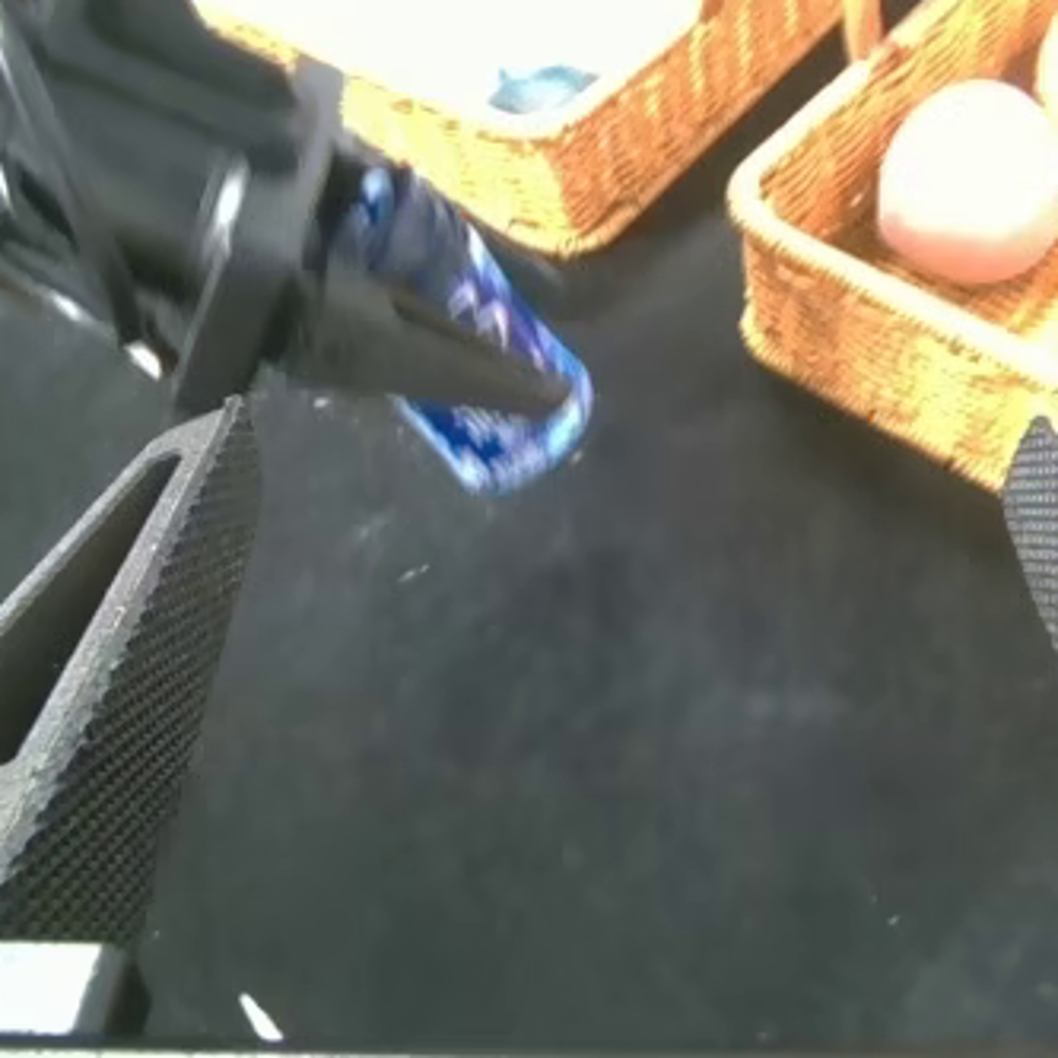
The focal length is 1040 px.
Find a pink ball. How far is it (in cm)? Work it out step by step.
Location: (976, 166)
Edge pixels: (944, 278), (1009, 86)
Apparent size = √((1009 - 944)² + (278 - 86)²) = 203 px
True size ≈ 6.8 cm
Depth = focal length · true size / apparent size = 1040 · 6.8 / 203 = 34.8 cm
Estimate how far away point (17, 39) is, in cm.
20.6
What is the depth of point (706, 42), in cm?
42.7
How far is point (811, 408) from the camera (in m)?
0.374
